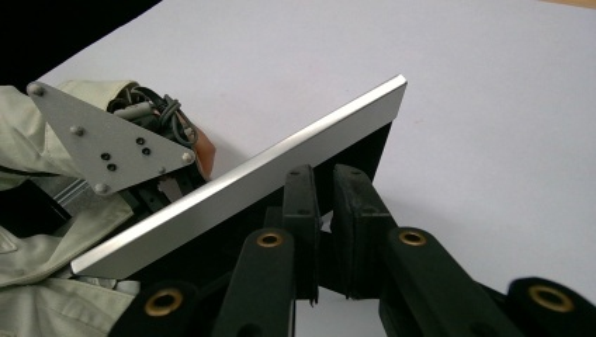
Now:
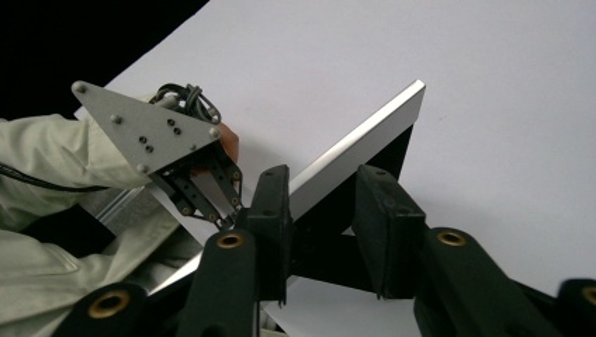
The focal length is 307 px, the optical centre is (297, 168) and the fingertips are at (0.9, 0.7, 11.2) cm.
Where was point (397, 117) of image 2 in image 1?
[373, 110]
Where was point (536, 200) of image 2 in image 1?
[500, 208]
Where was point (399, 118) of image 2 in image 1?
[377, 112]
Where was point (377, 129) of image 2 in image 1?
[349, 120]
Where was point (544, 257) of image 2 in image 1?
[503, 263]
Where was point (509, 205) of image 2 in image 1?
[475, 212]
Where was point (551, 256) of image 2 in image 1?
[510, 262]
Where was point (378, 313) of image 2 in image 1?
[345, 314]
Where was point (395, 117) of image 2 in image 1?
[372, 110]
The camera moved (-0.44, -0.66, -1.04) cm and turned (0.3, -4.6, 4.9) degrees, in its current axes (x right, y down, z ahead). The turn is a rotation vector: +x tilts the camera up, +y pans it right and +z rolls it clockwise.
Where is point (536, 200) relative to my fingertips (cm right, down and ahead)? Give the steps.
Same point in image 1: (500, 208)
Lens distortion: small
With the camera's turn undone = (500, 208) rotated by (-0.3, 4.6, -4.9) degrees = (541, 192)
Disparity in y = 192 - 200 = -8 px, too small to triangulate
Estimated depth: about 24.7 cm
Right of the camera: about 19.4 cm
Down from the camera: about 2.6 cm
From the fingertips = (right, down, depth) - fingertips = (19.4, 2.6, 24.7) - (0.9, 0.7, 11.2) = (18.5, 1.9, 13.5) cm
Would closing now pinch that exact spot? no
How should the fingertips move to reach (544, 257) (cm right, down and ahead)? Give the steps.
Same point in image 1: (503, 263)
Lens distortion: small
With the camera's turn undone = (503, 263) rotated by (-0.3, 4.6, -4.9) degrees = (549, 250)
Disparity in y = 250 - 257 = -7 px, too small to triangulate
Estimated depth: about 22.4 cm
Right of the camera: about 18.2 cm
Down from the camera: about 6.6 cm
From the fingertips = (right, down, depth) - fingertips = (18.2, 6.6, 22.4) - (0.9, 0.7, 11.2) = (17.3, 5.9, 11.2) cm
Would closing now pinch that exact spot? no
